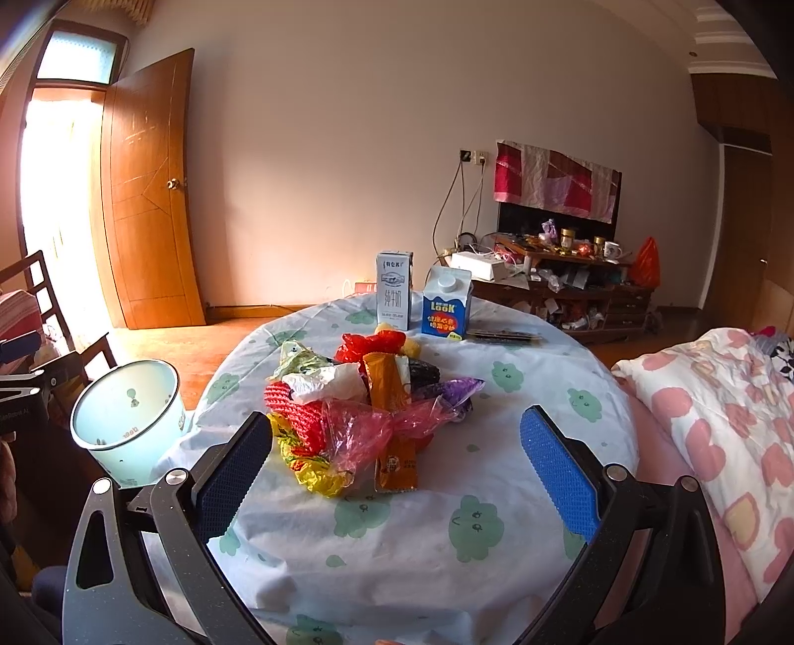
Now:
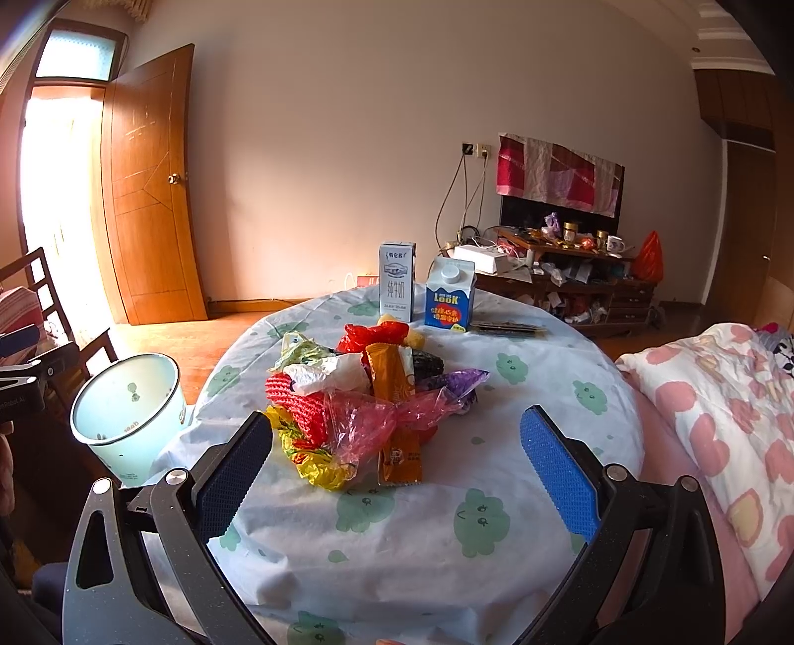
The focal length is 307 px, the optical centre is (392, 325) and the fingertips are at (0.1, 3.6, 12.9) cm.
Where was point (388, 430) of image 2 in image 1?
[385, 439]
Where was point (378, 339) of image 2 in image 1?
[375, 348]
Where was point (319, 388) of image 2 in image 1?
[317, 397]
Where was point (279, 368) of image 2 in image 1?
[277, 377]
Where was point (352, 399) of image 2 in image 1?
[349, 408]
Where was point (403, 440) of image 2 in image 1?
[400, 448]
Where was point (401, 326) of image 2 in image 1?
[397, 335]
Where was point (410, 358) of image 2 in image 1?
[407, 367]
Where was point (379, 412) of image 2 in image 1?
[376, 420]
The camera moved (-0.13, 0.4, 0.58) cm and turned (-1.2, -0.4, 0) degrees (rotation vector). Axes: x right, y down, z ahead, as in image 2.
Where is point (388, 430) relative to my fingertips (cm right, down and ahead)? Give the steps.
Match in image 1: (385, 439)
Lens distortion: small
Without the rotation = (385, 439) rotated by (1.2, 0.4, 0) degrees = (387, 432)
Parallax in y = 432 - 430 = 2 px, too small to triangulate
Estimated depth ≈ 23.0 cm
Right of the camera ≈ -0.3 cm
Down from the camera ≈ 8.2 cm
Offset = (right, down, depth) - fingertips = (-0.3, 8.2, 23.0) - (0.1, 3.6, 12.9) = (-0.4, 4.6, 10.1) cm
Is that point where the fingertips would close? no
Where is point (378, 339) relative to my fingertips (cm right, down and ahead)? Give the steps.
Match in image 1: (375, 348)
Lens distortion: small
Without the rotation = (375, 348) rotated by (1.2, 0.4, 0) degrees = (377, 342)
Parallax in y = 342 - 339 = 3 px, too small to triangulate
Estimated depth ≈ 36.3 cm
Right of the camera = (x - centre x) × depth / focal length = (378 - 392) × 36.3 / 307 = -1.7 cm
Down from the camera = (y - centre y) × depth / focal length = (339 - 325) × 36.3 / 307 = 1.7 cm
Offset = (right, down, depth) - fingertips = (-1.7, 1.7, 36.3) - (0.1, 3.6, 12.9) = (-1.8, -1.9, 23.4) cm
Is that point where the fingertips would close? no
